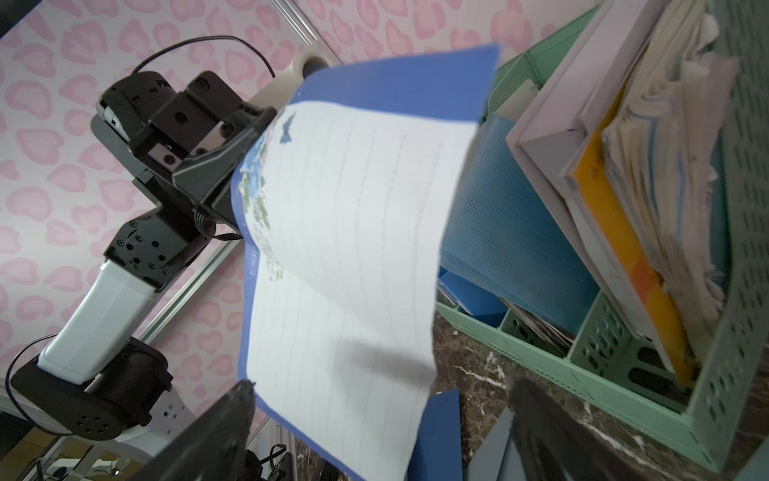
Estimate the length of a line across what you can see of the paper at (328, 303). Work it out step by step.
Physical span ≈ 15.5 cm
Endpoints: (302, 437), (377, 60)
Apparent span = √((377 - 302)² + (437 - 60)²) = 384 px
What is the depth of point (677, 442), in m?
0.218
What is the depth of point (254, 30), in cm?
66.6
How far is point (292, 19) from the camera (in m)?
0.667
